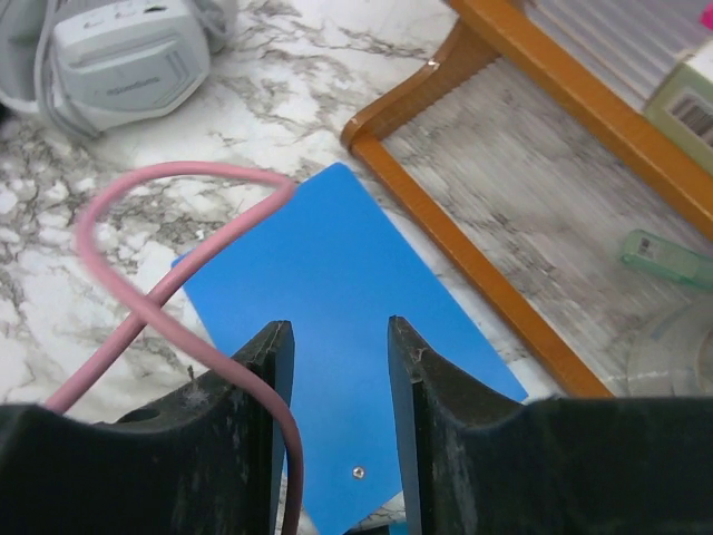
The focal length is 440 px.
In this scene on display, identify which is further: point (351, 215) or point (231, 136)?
point (231, 136)

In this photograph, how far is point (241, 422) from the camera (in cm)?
7.9

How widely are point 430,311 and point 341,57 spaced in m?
0.250

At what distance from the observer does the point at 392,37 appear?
405 millimetres

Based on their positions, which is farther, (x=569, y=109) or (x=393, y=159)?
(x=393, y=159)

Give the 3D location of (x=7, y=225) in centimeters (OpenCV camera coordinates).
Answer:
(-28.9, -3.7, 35.4)

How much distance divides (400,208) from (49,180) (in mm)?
297

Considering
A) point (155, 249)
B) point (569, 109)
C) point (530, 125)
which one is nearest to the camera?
point (569, 109)

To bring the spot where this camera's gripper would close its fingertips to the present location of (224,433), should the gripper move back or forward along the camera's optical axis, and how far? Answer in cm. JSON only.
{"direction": "back", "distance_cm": 7.9}

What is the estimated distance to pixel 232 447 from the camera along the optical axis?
0.242 feet

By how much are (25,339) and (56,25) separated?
0.740ft

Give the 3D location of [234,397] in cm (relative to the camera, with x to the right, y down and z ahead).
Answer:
(-2.4, 2.4, 8.2)

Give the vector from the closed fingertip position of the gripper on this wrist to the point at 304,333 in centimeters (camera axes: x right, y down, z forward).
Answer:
(-3.4, 2.6, 16.5)

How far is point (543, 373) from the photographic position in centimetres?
31.3

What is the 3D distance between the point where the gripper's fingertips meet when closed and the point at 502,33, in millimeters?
160

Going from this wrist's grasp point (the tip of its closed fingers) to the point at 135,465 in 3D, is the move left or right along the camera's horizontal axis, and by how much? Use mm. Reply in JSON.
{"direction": "left", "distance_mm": 19}

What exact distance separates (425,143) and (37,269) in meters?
0.330

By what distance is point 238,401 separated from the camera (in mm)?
81

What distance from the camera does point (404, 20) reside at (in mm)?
411

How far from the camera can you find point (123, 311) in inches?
13.06

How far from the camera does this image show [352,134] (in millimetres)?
333

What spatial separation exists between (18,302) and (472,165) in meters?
0.377

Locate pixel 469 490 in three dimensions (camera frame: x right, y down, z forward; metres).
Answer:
(0.014, 0.027, 0.054)

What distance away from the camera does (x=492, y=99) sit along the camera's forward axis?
1.248 ft

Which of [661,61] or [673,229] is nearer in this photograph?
[661,61]

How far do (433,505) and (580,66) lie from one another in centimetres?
21.0

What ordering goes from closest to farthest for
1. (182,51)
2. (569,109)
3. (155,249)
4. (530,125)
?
(569,109)
(182,51)
(155,249)
(530,125)
